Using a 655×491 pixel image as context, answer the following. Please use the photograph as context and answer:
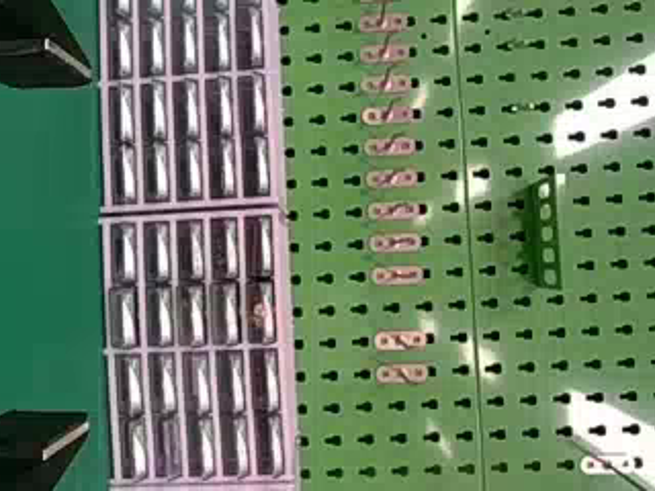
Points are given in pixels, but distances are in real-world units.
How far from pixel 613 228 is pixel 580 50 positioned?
28.1 centimetres

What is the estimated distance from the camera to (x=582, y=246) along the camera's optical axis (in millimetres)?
691

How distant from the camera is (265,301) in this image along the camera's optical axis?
0.517m

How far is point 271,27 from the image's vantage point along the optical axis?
0.618 metres

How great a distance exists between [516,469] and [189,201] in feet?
2.008

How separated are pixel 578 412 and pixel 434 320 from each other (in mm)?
254

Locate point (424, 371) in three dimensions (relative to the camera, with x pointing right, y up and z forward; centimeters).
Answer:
(14.6, -19.1, 67.4)

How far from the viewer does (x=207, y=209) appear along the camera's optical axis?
1.781ft

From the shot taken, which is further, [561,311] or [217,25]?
[561,311]

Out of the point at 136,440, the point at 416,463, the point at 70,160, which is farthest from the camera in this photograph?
the point at 416,463

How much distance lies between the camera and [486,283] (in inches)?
27.07

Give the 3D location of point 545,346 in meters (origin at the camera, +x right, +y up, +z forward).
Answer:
(0.329, -0.154, 0.683)

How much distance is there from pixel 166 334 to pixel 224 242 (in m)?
0.130

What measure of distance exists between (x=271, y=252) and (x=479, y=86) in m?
0.434

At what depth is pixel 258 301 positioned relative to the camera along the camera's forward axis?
52.4 centimetres

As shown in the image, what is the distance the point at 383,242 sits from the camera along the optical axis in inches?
27.14

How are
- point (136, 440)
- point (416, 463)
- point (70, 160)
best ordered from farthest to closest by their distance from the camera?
point (416, 463) → point (136, 440) → point (70, 160)

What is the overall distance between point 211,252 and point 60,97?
239mm

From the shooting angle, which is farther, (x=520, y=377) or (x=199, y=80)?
(x=520, y=377)

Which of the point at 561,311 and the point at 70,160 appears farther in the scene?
the point at 561,311

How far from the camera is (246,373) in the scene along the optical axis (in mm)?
526

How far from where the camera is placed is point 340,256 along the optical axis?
2.260ft

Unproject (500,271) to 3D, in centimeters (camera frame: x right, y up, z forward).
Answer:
(26.3, -3.9, 68.9)
